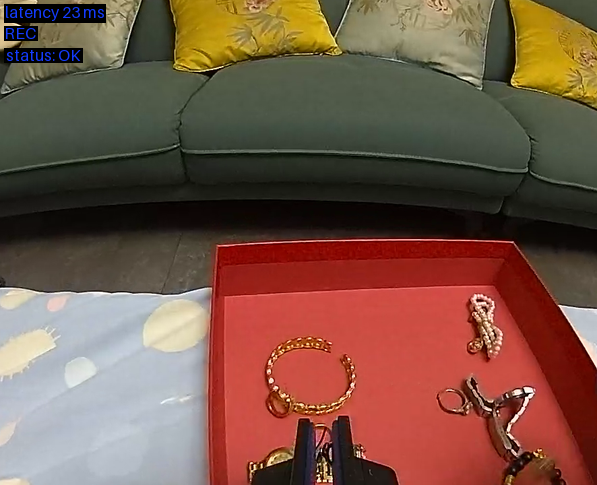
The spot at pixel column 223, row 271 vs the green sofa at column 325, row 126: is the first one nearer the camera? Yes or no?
yes

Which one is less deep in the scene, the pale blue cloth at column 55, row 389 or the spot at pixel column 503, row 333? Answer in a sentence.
The pale blue cloth at column 55, row 389 is in front.

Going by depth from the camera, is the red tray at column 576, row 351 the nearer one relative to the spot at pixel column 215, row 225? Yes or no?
yes

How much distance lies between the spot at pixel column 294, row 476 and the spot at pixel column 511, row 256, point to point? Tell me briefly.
About 12 inches, straight-line.

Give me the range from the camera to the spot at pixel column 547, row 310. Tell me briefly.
Approximately 11 inches.

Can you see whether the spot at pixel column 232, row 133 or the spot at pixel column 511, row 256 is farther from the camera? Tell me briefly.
Looks like the spot at pixel column 232, row 133.

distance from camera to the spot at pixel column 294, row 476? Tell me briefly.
3 inches from the camera.

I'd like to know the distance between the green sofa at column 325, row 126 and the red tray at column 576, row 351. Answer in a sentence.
I'd say 24 inches.

